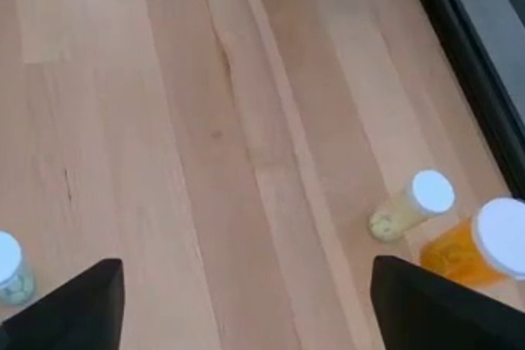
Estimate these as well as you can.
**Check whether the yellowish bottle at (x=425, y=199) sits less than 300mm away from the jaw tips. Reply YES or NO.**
YES

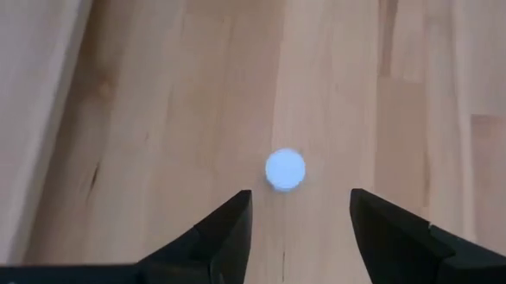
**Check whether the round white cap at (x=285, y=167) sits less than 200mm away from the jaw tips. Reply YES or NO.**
YES

